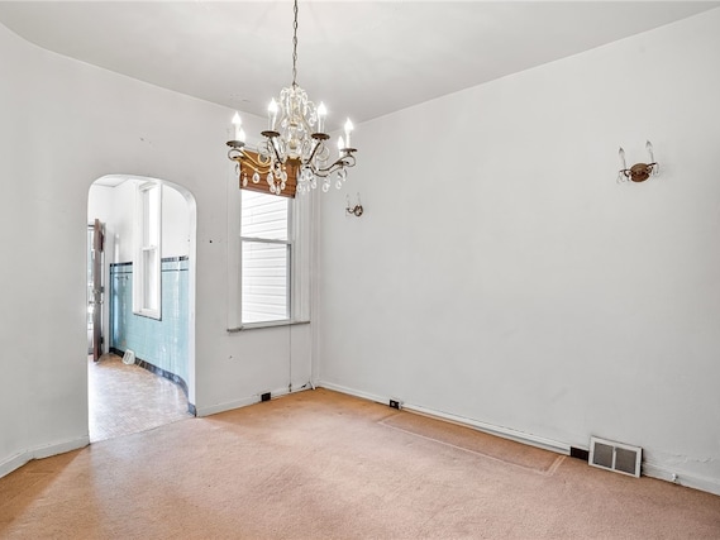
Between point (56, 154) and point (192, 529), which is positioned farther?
point (56, 154)

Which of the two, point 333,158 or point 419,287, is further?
point 333,158

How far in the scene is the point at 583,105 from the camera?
3.12 meters

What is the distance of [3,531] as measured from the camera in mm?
2148

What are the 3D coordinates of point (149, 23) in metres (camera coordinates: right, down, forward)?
(-1.34, -1.57, 2.70)

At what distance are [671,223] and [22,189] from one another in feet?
14.2

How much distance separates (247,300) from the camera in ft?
14.5

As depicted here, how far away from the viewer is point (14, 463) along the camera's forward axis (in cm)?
280

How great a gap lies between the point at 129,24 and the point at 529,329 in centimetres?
353

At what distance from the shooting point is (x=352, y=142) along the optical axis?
15.0 feet

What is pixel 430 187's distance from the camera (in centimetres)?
397

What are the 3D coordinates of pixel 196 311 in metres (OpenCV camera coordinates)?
(-1.50, 0.38, 3.90)

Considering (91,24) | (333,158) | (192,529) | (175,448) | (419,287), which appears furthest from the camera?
(333,158)

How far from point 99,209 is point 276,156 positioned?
19.9 feet

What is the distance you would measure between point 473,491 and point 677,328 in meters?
1.65

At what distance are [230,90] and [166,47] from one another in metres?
0.78

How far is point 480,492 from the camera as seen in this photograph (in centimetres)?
261

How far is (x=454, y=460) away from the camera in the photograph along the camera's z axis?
9.97 feet

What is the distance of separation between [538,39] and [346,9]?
137 cm

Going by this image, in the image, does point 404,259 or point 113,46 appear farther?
point 404,259

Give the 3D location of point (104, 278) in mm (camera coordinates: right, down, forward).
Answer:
(-4108, 142, 6795)

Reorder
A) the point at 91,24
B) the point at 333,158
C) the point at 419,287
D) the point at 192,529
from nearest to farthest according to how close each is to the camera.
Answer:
the point at 192,529
the point at 91,24
the point at 419,287
the point at 333,158

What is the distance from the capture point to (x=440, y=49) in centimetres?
308
